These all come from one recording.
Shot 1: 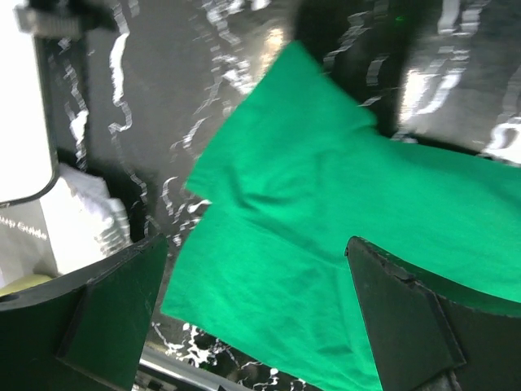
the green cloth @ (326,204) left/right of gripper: Right.
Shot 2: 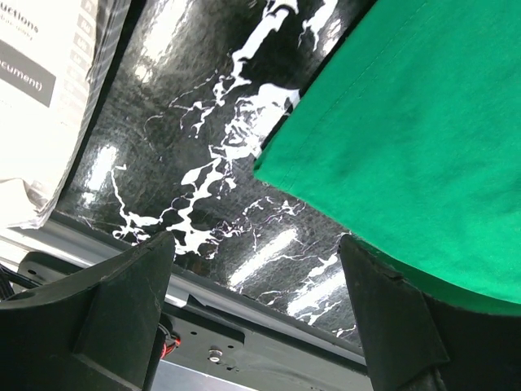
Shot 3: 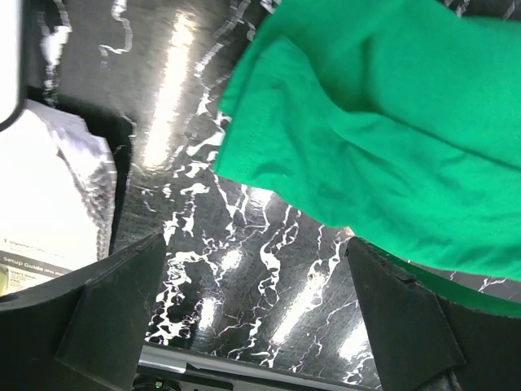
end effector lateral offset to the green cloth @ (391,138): 3.7 inches right.
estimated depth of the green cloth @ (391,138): 9.0 inches.
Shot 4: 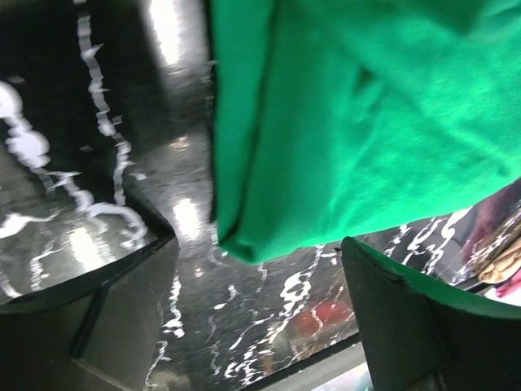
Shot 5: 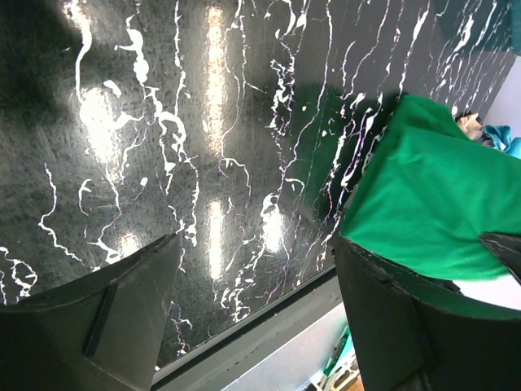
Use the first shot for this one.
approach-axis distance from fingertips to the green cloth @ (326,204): 2.3 inches.
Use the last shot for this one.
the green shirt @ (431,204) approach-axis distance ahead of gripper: 6.1 inches.
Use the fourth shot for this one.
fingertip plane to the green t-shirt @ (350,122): 0.7 inches.
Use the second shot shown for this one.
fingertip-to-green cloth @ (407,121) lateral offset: 2.8 inches right.
